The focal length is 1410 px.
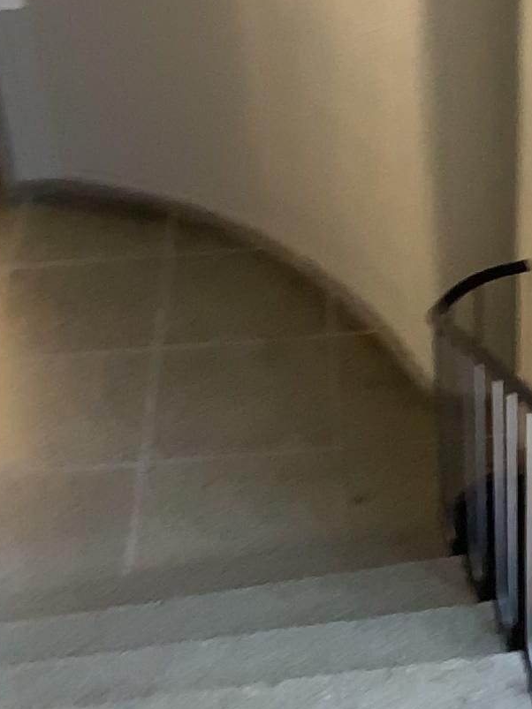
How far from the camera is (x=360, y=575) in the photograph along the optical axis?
4.41 m

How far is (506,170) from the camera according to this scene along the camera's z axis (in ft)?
16.0

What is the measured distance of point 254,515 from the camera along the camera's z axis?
5001 millimetres

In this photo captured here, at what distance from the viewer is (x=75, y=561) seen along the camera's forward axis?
4736 mm

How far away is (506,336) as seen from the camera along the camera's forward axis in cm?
477

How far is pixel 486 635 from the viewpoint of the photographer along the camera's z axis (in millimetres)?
3822
